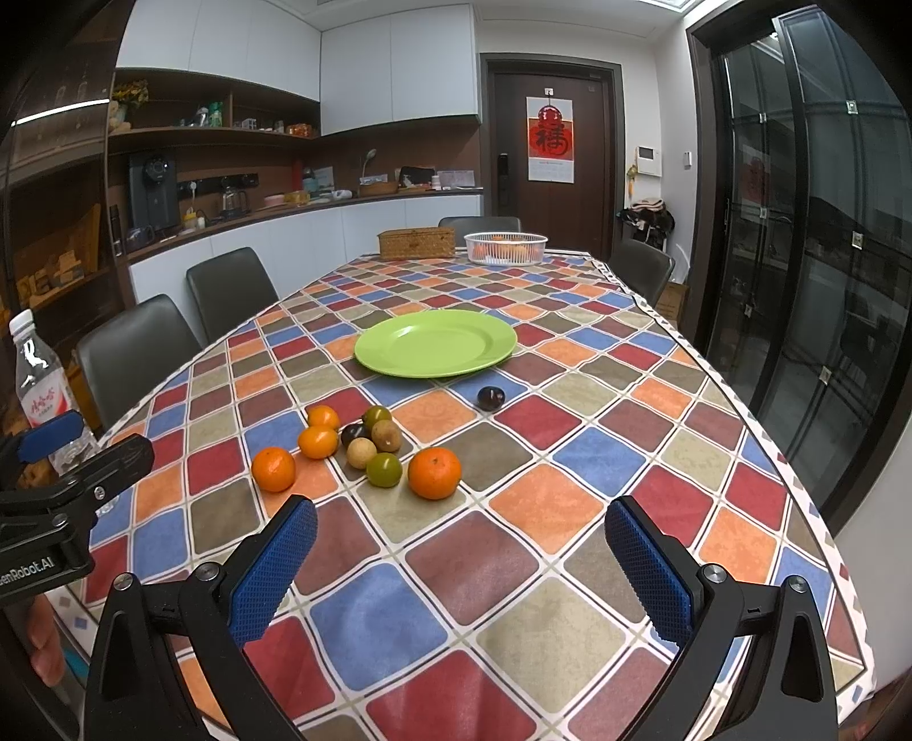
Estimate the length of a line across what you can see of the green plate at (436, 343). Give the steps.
Physical size: about 22.0 cm
Edge pixels: (355, 346), (516, 340)
Size in pixels = sqrt((516 - 355)^2 + (346 - 340)^2) = 161 px
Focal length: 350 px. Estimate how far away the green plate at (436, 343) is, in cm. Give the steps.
Distance from the camera = focal length * physical size / size in pixels = 350 * 22.0 / 161 = 47.8 cm
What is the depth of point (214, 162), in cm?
121.5
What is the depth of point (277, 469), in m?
0.254
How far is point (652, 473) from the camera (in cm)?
27.1
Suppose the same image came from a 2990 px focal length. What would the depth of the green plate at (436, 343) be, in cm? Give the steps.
Distance from the camera = focal length * physical size / size in pixels = 2990 * 22.0 / 161 = 408.6 cm
